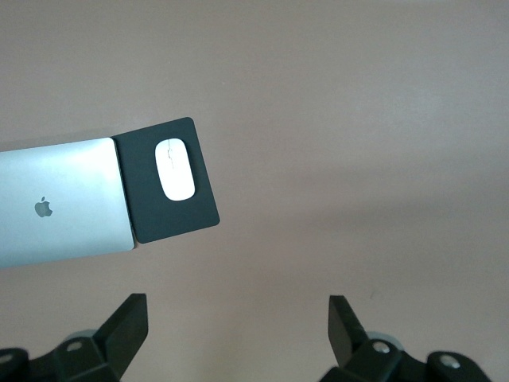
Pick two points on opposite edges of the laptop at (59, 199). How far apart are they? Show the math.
True size ~ 20.9 cm
Edges: (52, 145), (67, 257)
Apparent size = sqrt((67 - 52)**2 + (257 - 145)**2) = 113 px
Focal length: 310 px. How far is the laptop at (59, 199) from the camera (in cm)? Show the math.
Distance = focal length * true size / apparent size = 310 * 20.9 / 113 = 57.3 cm
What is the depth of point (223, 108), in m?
0.563
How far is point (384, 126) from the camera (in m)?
0.581
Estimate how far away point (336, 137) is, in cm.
58.0
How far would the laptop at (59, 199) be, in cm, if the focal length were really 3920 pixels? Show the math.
Distance = focal length * true size / apparent size = 3920 * 20.9 / 113 = 725.0 cm
